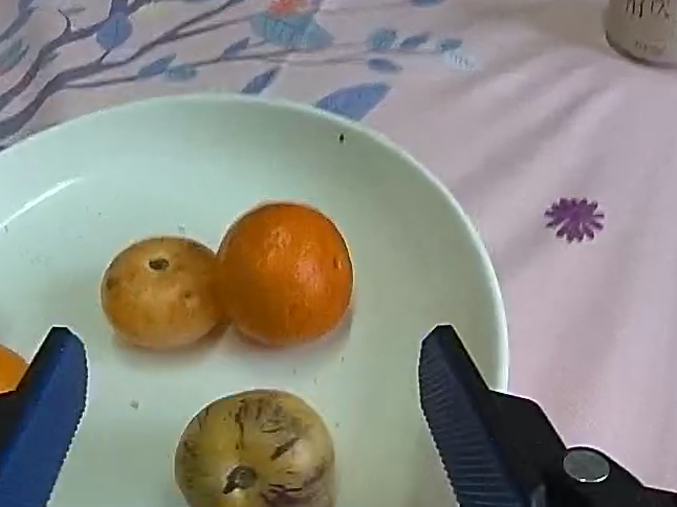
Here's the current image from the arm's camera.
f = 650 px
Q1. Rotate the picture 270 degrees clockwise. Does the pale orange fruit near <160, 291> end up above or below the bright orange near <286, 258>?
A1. Below

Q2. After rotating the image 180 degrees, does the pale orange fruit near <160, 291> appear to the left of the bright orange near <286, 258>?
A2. No

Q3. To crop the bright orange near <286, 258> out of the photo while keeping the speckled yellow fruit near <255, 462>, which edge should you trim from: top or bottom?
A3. Top

